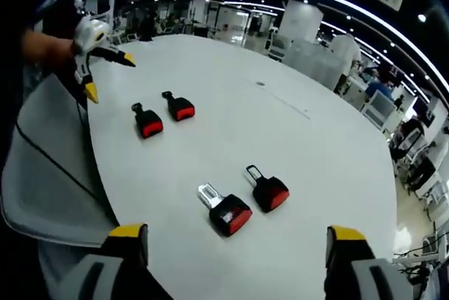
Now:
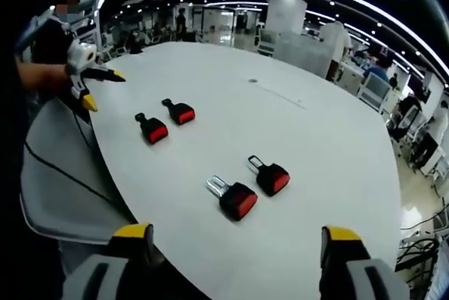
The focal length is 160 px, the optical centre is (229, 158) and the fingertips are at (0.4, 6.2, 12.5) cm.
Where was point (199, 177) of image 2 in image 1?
[191, 182]
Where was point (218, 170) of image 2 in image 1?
[212, 177]
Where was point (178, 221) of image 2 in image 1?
[163, 229]
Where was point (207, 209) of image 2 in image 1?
[196, 220]
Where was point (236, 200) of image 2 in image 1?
[228, 214]
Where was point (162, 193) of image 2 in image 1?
[149, 195]
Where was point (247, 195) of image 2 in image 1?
[241, 210]
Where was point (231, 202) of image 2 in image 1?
[223, 215]
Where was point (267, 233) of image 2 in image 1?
[258, 252]
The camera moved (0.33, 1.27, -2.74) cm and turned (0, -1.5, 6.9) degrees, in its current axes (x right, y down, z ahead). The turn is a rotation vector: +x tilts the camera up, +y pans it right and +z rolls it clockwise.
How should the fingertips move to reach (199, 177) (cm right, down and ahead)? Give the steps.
Same point in image 1: (191, 182)
Lens distortion: small
Corrected for the turn = (191, 182) rotated by (0, 1.5, -6.9) degrees = (199, 186)
Parallax in y = 186 - 177 = 9 px, too small to triangulate
Estimated depth ≈ 28.7 cm
Right of the camera ≈ -5.4 cm
Down from the camera ≈ 3.6 cm
Offset = (right, down, depth) - fingertips = (-5.4, 3.6, 28.7) - (0.4, 6.2, 12.5) = (-5.8, -2.6, 16.2) cm
Is that point where the fingertips would close? no
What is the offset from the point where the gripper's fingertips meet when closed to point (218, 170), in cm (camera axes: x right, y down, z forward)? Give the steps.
Same point in image 1: (212, 177)
Lens distortion: small
Corrected for the turn = (212, 177) rotated by (0, 1.5, -6.9) degrees = (219, 179)
Parallax in y = 179 - 170 = 9 px, too small to triangulate
Estimated depth ≈ 30.2 cm
Right of the camera ≈ -2.0 cm
Down from the camera ≈ 2.4 cm
Offset = (right, down, depth) - fingertips = (-2.0, 2.4, 30.2) - (0.4, 6.2, 12.5) = (-2.4, -3.8, 17.7) cm
Is that point where the fingertips would close? no
